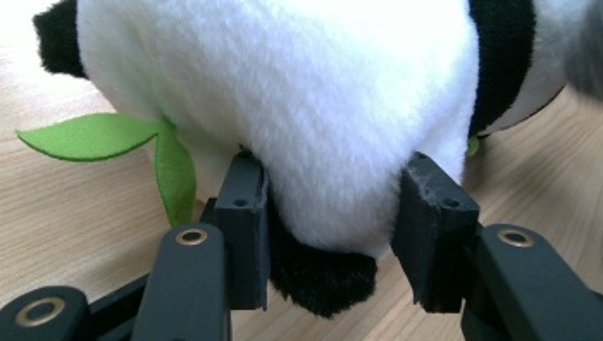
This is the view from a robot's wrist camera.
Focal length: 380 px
Operator: Work out how far the spot at column 112, row 340 is from the camera's viewpoint. [cm]
Robot: The camera is 6.1 centimeters from the spot at column 112, row 340.
Operator: the camera and the spot at column 252, row 241 more than 5.1 centimeters apart?
Robot: Yep
Operator: Which is at a greater distance from the camera, the spot at column 255, row 219 or the spot at column 45, row 7?
Robot: The spot at column 45, row 7, it's more distant.
Operator: Distance from camera: which is greater, the spot at column 428, row 147 or the spot at column 595, row 140?
Robot: The spot at column 595, row 140 is further.
Operator: Looking at this photo, what's the depth of the spot at column 429, row 81 in cm?
Robot: Estimated at 10.3 centimeters.
Operator: Can you measure the spot at column 252, row 241 to the spot at column 595, row 140 in cm?
Robot: Close to 32.4 centimeters.
Operator: Give me the direct distance from the spot at column 112, row 340 to the spot at column 255, row 219. [cm]
Robot: About 3.2 centimeters.
